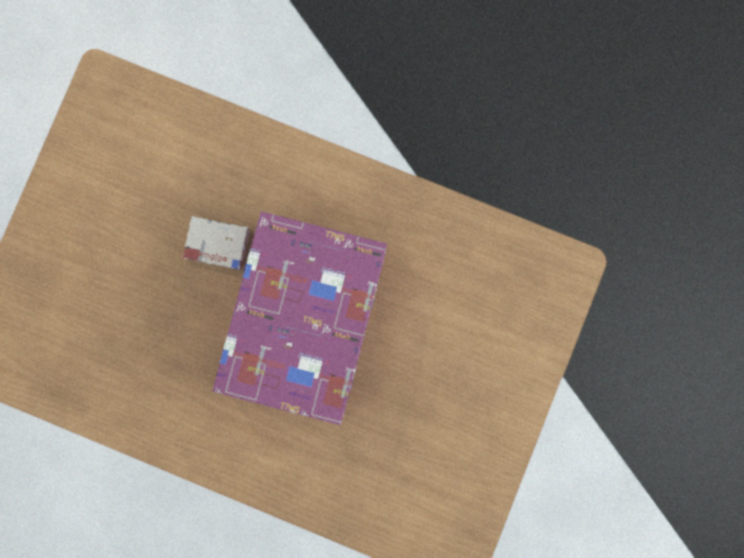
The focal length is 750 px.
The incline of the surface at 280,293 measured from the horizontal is 0 degrees.
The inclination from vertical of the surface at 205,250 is 90 degrees.
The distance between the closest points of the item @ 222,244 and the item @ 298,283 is 14 mm.
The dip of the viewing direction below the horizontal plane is 86 degrees.
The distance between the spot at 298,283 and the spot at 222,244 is 93 mm.
